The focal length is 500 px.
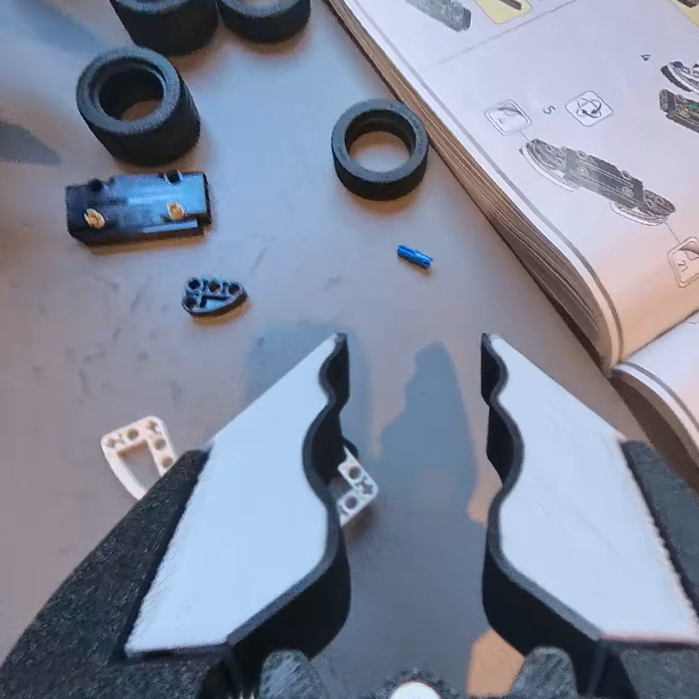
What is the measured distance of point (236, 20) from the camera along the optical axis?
0.255m

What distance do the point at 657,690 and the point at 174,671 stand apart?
5.6cm

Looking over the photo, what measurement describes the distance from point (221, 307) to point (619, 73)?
20.6 cm

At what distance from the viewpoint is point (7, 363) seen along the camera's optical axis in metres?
0.225

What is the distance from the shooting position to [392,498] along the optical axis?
19.8 cm

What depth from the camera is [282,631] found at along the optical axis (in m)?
0.064

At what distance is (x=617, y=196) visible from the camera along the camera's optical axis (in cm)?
19.5

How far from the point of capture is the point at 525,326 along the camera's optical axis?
0.214 metres

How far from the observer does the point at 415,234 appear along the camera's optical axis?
0.753 feet

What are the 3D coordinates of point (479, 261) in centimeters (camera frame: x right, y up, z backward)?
(6.1, 3.9, -22.4)

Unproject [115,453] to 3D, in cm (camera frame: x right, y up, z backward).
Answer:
(-8.8, -4.2, -20.8)

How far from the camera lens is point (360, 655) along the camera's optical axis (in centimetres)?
18.3

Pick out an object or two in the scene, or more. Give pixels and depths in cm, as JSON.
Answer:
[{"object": "panel", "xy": [139, 210], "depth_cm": 23.2}, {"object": "blue pin", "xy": [414, 256], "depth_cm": 22.1}]
